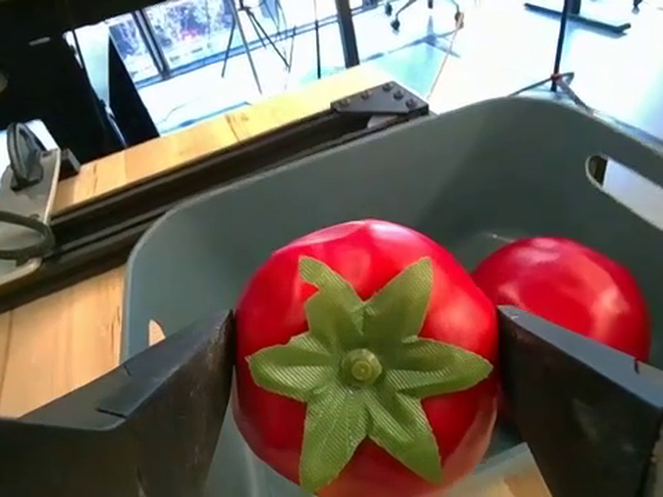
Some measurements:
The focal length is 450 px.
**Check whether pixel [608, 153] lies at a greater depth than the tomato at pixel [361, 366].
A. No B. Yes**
B

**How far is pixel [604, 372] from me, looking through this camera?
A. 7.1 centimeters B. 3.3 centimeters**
A

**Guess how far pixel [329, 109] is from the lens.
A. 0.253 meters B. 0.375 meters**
B

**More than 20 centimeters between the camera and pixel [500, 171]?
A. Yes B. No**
A

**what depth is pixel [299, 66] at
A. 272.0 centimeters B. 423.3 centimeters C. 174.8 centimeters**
A

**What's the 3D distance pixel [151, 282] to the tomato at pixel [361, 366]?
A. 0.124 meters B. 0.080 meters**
A

